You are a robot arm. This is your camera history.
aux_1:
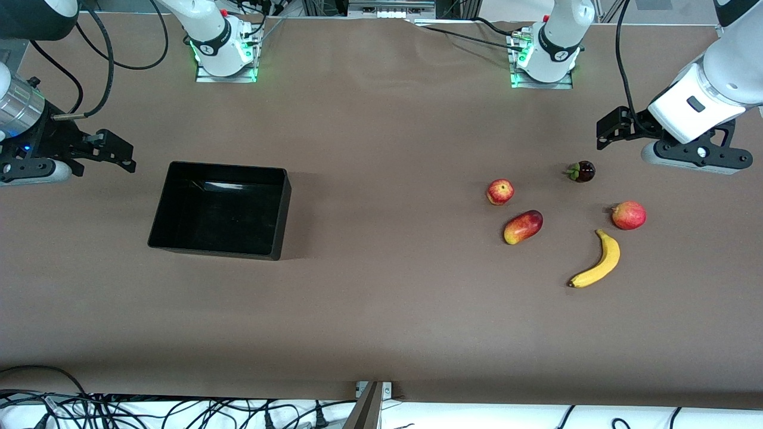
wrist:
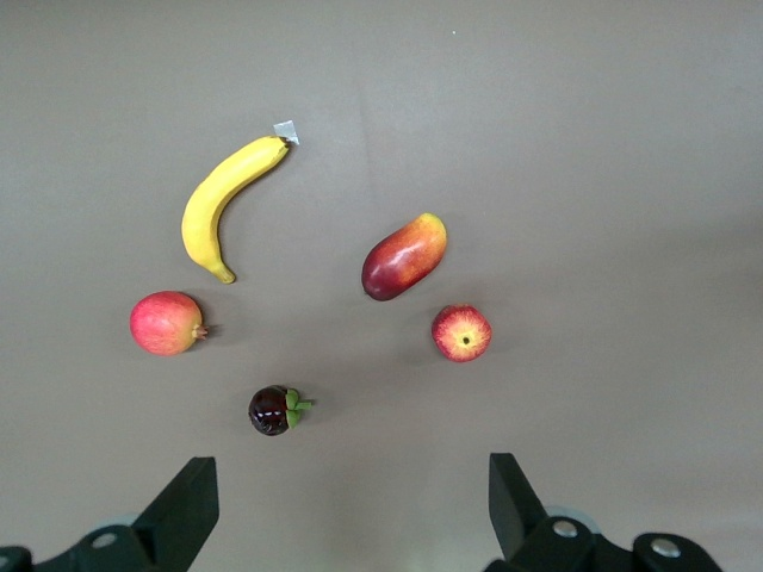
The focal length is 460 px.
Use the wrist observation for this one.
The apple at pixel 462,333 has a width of 7.0 centimetres.
